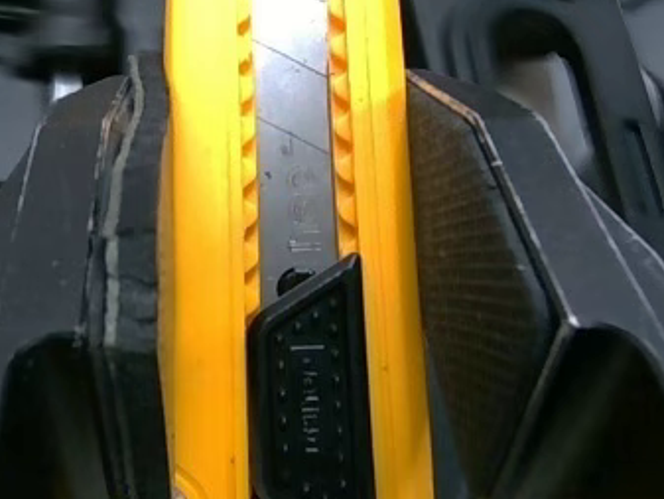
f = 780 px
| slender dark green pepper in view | 0 |
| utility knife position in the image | (278, 46) |
